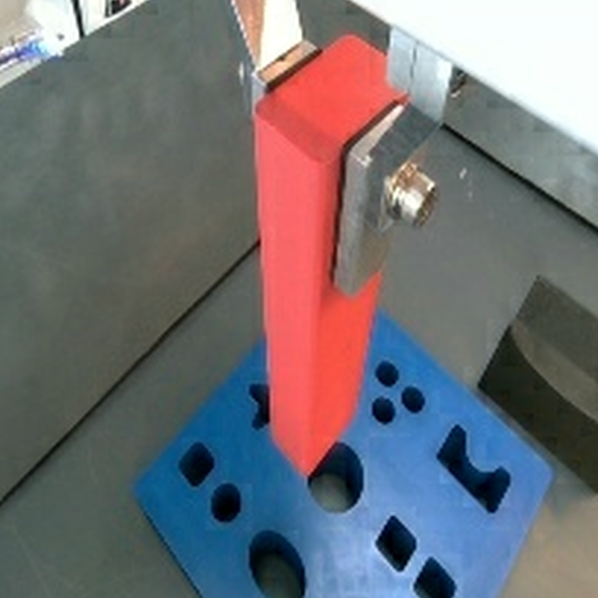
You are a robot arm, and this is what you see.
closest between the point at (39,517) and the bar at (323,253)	bar at (323,253)
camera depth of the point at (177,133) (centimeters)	45.2
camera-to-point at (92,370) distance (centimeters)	40.9
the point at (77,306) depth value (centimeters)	39.9
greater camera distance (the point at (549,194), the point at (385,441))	point at (549,194)
